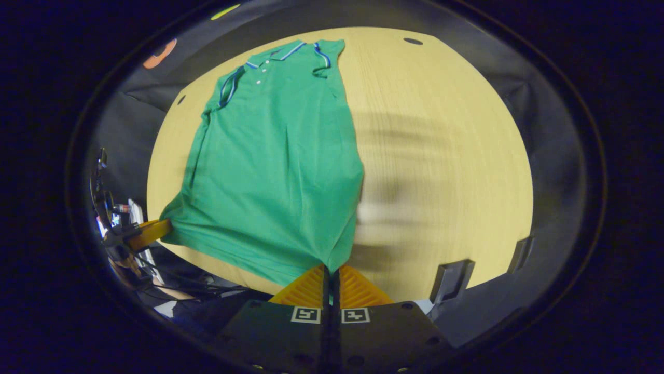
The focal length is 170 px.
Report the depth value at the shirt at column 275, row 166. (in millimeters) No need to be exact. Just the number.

215

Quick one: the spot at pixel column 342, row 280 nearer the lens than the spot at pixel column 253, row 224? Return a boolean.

true

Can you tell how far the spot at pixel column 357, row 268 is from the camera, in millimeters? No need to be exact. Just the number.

186

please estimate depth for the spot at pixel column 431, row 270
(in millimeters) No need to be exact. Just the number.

166

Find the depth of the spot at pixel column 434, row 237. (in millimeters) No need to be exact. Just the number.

170

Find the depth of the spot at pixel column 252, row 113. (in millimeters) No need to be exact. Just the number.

236

